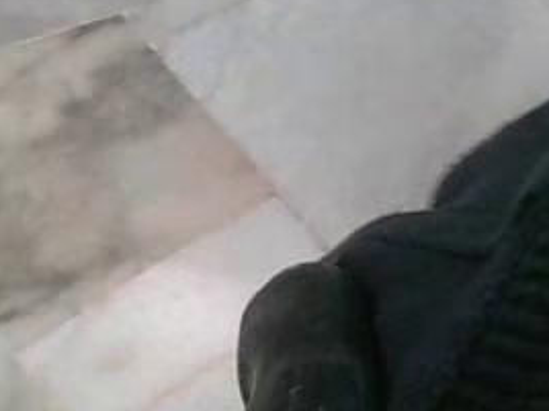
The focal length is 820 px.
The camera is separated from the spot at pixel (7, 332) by 32.4 in.
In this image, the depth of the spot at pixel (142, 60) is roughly 35.0 in.
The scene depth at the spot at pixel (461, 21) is 32.1 in.
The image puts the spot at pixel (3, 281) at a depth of 33.2 in.
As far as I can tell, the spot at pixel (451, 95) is 31.2 in from the camera.
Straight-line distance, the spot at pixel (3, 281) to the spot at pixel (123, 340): 6.0 in.
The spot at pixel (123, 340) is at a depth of 30.9 in.
